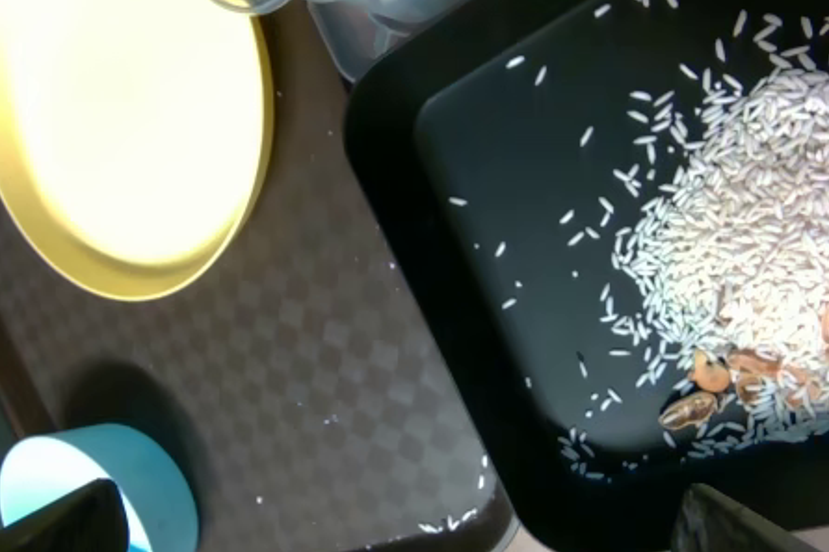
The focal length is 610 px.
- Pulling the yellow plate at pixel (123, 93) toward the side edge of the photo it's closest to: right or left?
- left
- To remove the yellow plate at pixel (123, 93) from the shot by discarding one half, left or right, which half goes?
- left
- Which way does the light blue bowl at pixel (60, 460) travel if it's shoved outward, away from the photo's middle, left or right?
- left
